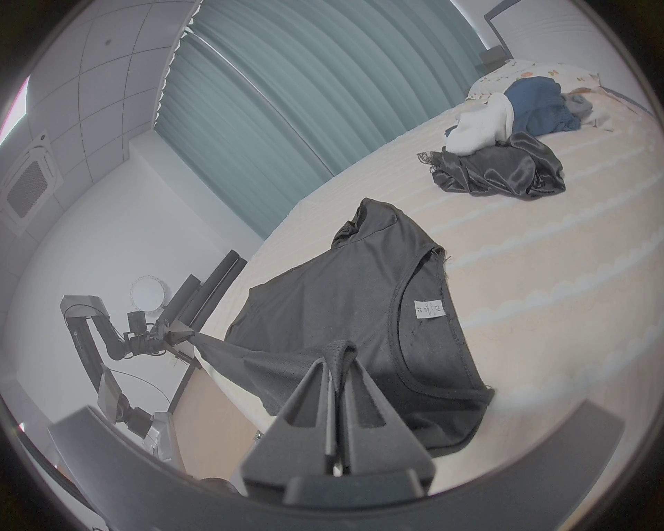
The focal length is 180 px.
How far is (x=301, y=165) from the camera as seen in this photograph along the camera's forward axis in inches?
66.13

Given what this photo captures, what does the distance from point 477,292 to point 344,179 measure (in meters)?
0.990

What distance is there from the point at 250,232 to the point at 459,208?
2.688 metres

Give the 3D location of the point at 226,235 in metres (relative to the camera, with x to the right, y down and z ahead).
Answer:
(-1.458, -0.417, 2.243)

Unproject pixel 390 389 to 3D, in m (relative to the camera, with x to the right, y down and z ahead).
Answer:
(0.054, 0.112, 0.139)

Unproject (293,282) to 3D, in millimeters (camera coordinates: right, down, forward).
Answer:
(-95, 43, 438)

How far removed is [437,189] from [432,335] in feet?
0.960

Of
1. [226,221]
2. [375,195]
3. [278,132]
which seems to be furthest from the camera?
[226,221]

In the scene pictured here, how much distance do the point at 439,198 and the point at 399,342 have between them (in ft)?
0.888

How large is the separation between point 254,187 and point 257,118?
2.710 feet

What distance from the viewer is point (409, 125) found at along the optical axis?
1138mm

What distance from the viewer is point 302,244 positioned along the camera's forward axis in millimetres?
624

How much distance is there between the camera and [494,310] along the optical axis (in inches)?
5.00

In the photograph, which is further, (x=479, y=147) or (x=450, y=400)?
(x=479, y=147)

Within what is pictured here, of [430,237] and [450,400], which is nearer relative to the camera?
[450,400]

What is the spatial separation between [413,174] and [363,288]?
36.6 centimetres

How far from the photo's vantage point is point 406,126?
1148 millimetres

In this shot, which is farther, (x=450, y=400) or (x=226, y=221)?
(x=226, y=221)

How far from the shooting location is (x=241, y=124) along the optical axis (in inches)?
55.22

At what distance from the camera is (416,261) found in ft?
0.726

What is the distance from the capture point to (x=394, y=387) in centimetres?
13.9

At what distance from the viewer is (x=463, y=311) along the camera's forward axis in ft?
0.490

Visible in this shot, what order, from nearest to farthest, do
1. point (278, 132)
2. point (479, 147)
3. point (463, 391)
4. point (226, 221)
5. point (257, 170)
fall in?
point (463, 391) < point (479, 147) < point (278, 132) < point (257, 170) < point (226, 221)
